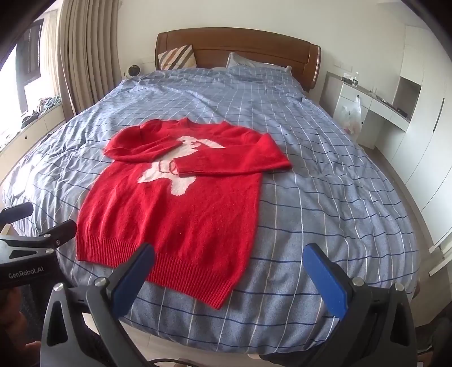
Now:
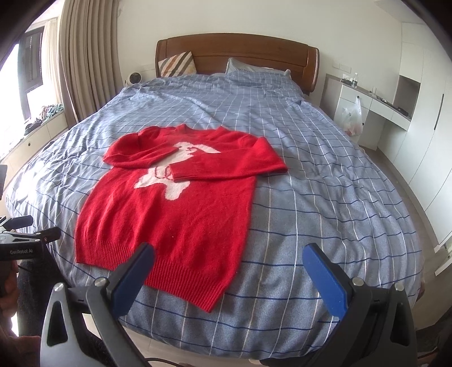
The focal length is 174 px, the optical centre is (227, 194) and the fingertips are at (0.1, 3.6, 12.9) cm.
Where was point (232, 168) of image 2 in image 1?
[237, 163]
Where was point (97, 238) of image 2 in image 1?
[100, 234]
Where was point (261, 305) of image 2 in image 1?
[269, 301]
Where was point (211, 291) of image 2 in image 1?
[220, 288]
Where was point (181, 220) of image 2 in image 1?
[188, 216]
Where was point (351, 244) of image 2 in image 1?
[352, 241]
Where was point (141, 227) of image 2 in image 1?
[147, 223]
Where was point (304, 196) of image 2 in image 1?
[308, 194]
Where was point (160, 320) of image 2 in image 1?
[167, 318]
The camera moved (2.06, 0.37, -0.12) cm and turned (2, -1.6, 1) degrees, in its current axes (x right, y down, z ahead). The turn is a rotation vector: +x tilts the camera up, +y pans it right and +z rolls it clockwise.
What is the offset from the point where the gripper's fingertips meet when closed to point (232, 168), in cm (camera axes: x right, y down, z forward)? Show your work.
Match in image 1: (237, 163)
Lens distortion: small
Corrected for the turn = (237, 163) rotated by (-2, 1.6, -1) degrees = (241, 169)
Disparity in x = 241 - 232 = 9 px, too small to triangulate
Depth ≈ 36.9 cm
Right of the camera = (x - centre x) × depth / focal length = (232 - 227) × 36.9 / 174 = 1.1 cm
Down from the camera = (y - centre y) × depth / focal length = (168 - 194) × 36.9 / 174 = -5.5 cm
Offset = (right, down, depth) - fingertips = (1.1, -5.5, 36.9) - (0.1, 3.6, 12.9) = (1.0, -9.1, 24.0) cm
If I closed now, would that point be between the fingertips? no
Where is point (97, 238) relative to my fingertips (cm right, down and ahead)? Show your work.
Match in image 1: (100, 234)
Lens distortion: too large to triangulate
Depth ≈ 23.7 cm
Right of the camera ≈ -22.9 cm
Down from the camera ≈ 7.8 cm
Offset = (right, down, depth) - fingertips = (-22.9, 7.8, 23.7) - (0.1, 3.6, 12.9) = (-23.0, 4.2, 10.8) cm
If I closed now, would that point be between the fingertips? no
